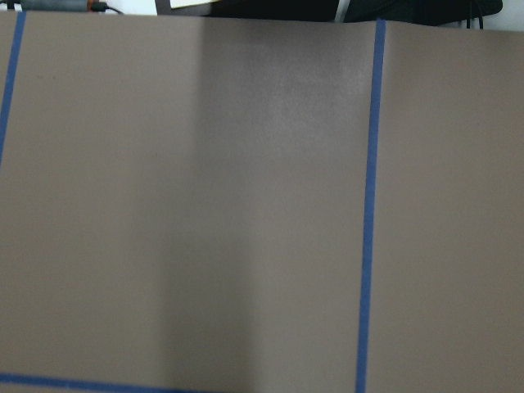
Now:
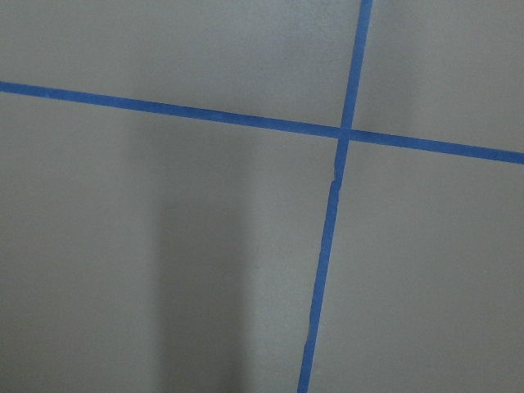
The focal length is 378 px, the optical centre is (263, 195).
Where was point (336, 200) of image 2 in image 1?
out of view
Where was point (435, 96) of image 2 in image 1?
[442, 370]
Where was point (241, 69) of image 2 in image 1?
[257, 354]
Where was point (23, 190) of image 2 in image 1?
out of view
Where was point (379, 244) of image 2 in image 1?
out of view
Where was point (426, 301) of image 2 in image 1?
out of view
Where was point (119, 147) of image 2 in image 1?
out of view
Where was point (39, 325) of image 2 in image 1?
out of view
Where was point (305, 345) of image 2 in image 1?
out of view
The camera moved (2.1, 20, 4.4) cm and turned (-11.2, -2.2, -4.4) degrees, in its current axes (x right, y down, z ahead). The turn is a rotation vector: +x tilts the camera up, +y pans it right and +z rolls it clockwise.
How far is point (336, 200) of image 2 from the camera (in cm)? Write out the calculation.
Match in image 1: out of view, so can't triangulate
Depth ≈ 35.7 cm
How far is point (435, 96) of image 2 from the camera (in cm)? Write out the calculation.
Match in image 1: (442, 370)
Lens distortion: small
Corrected for the turn = (442, 370) rotated by (11.2, 2.2, 4.4) degrees = (436, 302)
Shift in y = 302 - 96 = 206 px
Pixels from centre = 302 - 195 = 107 px
Depth = (focal length * move down - pixels from centre * move ahead) / shift = (378 * 20 - 107 * 4.4) / 206 = (7560 - 470.8) / 206 = 7089.2 / 206 = 34.4 cm
